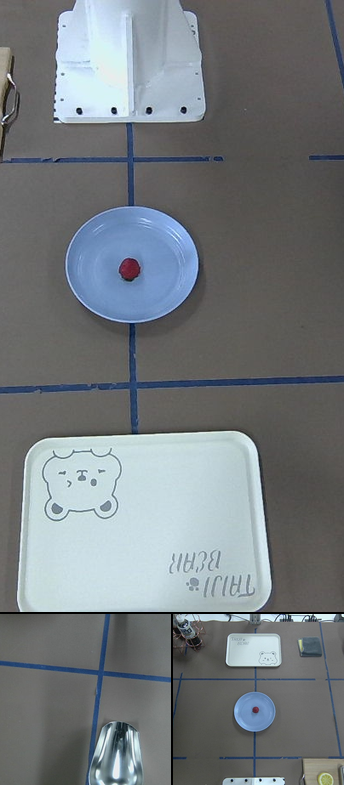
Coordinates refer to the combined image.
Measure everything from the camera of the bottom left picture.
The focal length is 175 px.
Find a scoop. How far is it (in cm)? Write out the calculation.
Pixel: (117, 765)
Endpoints: (92, 758), (141, 758)
Size in pixels = 141 - 92 = 49 px
Real size ≈ 9.2 cm
Distance = focal length * real size / size in pixels = 175 * 9.2 / 49 = 32.9 cm
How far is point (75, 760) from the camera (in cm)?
36.0
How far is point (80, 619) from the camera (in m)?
0.359
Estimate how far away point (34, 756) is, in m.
0.365
